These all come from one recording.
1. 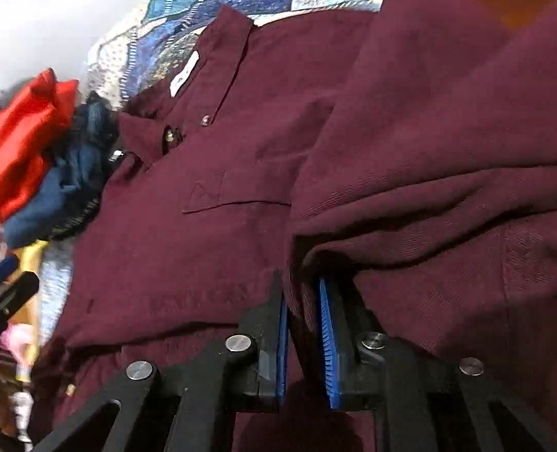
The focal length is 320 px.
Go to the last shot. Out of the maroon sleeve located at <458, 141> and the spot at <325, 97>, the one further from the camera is the spot at <325, 97>.
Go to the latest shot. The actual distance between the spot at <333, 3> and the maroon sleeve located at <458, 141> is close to 42.7 centimetres.
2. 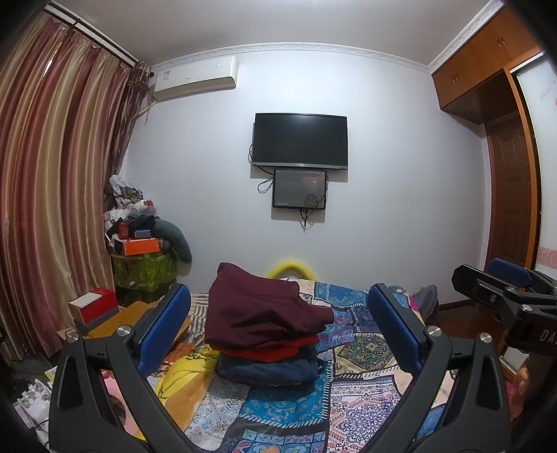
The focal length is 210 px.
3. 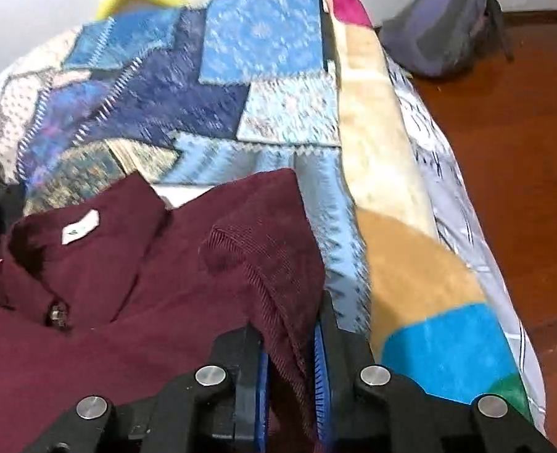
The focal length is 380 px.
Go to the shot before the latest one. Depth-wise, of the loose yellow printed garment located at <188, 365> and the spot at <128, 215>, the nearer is the loose yellow printed garment located at <188, 365>.
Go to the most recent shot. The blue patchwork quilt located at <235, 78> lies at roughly 54.2 centimetres from the camera.
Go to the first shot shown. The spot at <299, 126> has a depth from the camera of 17.7 centimetres.
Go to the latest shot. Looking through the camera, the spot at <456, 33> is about 103.9 centimetres away.
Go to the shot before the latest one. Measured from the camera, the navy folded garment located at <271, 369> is 40.4 centimetres away.
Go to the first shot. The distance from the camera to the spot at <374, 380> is 6.7 centimetres.
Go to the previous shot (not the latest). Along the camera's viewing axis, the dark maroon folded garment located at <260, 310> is 45.6 centimetres out.
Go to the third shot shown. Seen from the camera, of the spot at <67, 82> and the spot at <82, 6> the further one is the spot at <82, 6>.
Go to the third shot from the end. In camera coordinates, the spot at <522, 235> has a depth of 9.2 centimetres.
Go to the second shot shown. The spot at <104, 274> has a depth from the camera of 122.9 centimetres.
